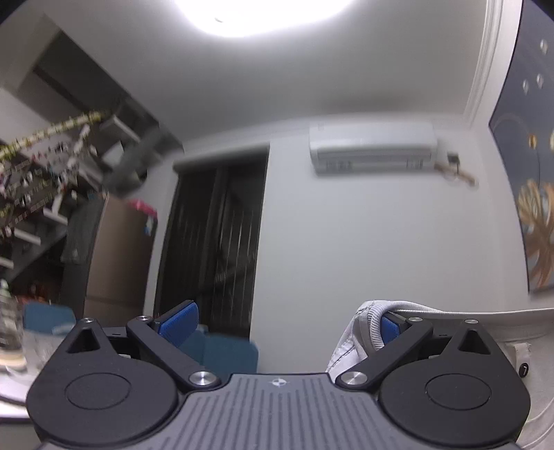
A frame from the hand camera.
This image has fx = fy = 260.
**Question:** Is pixel (323,192) less than 0.86 m away from where the picture was taken? Return JSON.
**Answer:** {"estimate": false}

**Question:** Guess how far pixel (311,125) is from the lens. Give it in m. Return JSON.
**Answer:** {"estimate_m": 1.70}

**Question:** What's the camera depth reading for pixel (90,212) in m? Return JSON.
**Answer:** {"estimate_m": 1.73}

**Question:** Estimate the camera's range to pixel (303,95). Give it in m. Return JSON.
**Answer:** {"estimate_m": 1.45}

**Question:** Can you tell me which is farther away, pixel (223,28) or pixel (275,237)? Return JSON.
**Answer:** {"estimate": "pixel (275,237)"}

